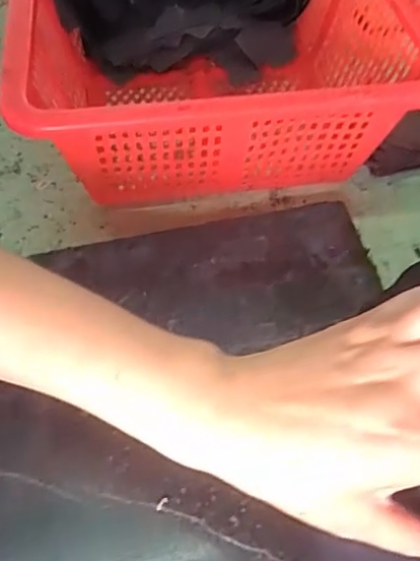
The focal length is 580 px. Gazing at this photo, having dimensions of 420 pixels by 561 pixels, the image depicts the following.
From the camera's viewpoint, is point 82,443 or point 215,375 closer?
point 215,375

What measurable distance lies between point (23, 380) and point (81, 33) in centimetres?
38.0

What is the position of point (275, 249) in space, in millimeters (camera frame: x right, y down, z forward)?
(46, -23, 409)

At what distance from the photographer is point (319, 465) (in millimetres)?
226

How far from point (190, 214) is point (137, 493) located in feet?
0.732

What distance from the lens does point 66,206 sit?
45.4cm

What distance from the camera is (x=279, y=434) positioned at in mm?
230

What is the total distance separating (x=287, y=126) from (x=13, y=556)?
30.3 centimetres

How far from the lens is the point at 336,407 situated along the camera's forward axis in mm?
229

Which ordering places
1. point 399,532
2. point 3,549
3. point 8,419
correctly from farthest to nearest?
point 8,419 → point 3,549 → point 399,532

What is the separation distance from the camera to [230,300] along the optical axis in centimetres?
39.0

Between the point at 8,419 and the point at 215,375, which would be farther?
the point at 8,419

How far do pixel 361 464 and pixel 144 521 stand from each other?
14.2 cm

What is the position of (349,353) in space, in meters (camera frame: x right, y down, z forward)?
(0.058, 0.030, 0.244)

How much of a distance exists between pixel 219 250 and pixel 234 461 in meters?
0.191

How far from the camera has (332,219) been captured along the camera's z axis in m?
0.424

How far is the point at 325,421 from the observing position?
0.746 ft

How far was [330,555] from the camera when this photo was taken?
302mm

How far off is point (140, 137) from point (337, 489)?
0.243 metres

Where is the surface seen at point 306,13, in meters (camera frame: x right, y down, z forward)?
(0.093, -0.258, 0.549)

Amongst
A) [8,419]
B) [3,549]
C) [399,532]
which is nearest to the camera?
[399,532]

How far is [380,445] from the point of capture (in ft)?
0.716

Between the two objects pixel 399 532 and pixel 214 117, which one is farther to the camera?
pixel 214 117
